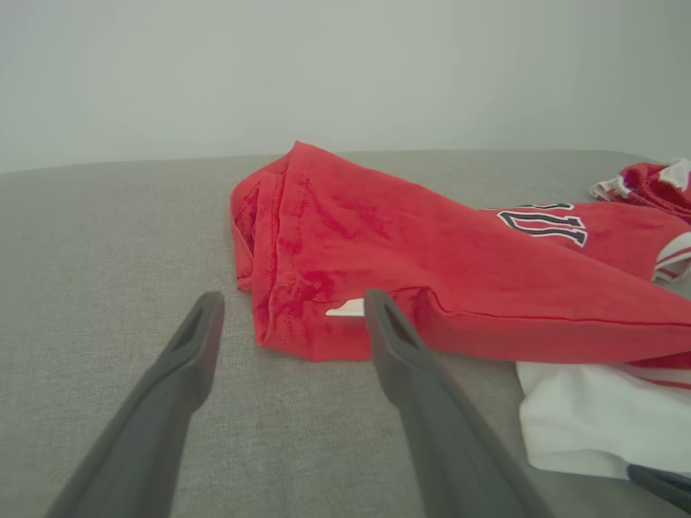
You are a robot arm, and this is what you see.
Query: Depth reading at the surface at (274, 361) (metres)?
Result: 0.207
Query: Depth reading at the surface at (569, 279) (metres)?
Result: 0.202
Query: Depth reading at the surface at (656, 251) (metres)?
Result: 0.274
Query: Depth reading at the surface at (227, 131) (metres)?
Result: 0.592
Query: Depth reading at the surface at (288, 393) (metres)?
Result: 0.194
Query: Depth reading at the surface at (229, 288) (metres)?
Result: 0.244
